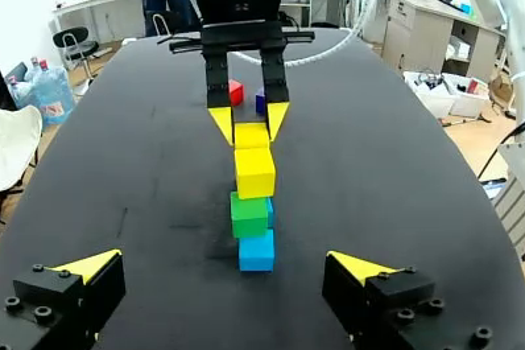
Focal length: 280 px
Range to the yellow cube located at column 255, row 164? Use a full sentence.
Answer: In this image, the depth of the yellow cube located at column 255, row 164 is roughly 22.7 centimeters.
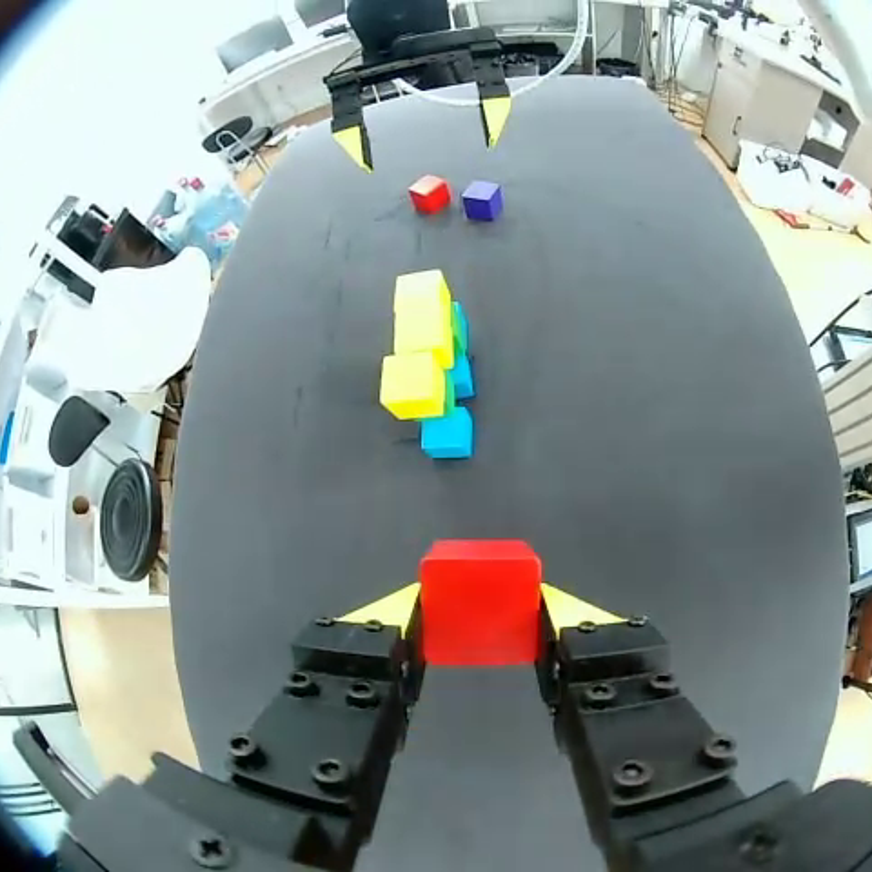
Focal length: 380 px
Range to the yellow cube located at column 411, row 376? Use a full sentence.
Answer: In this image, the depth of the yellow cube located at column 411, row 376 is roughly 21.6 centimeters.
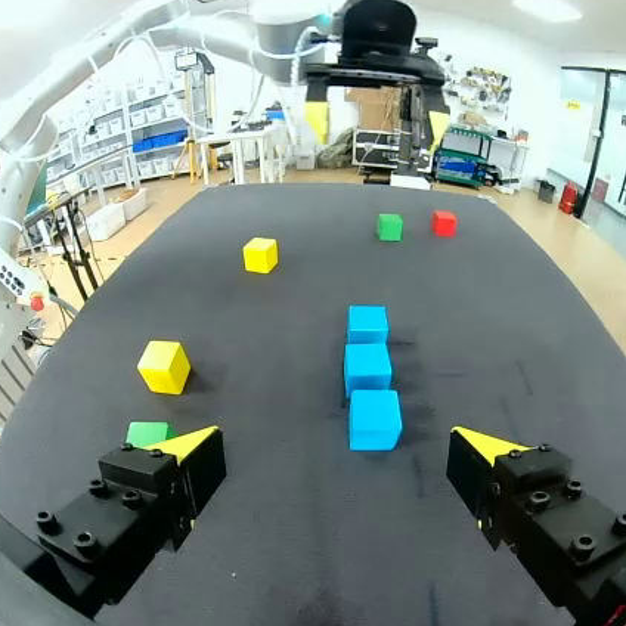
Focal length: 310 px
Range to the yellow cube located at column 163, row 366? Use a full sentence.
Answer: In this image, the depth of the yellow cube located at column 163, row 366 is roughly 19.9 centimeters.
